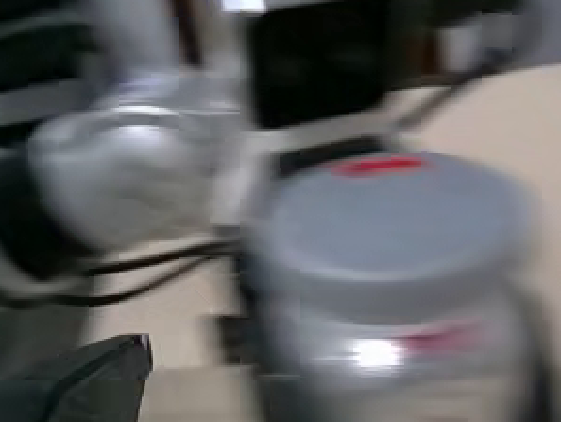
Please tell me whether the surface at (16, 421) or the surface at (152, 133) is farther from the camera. the surface at (152, 133)
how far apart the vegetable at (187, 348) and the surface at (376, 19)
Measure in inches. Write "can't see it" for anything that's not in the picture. can't see it
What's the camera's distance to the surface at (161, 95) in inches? 10.7 in
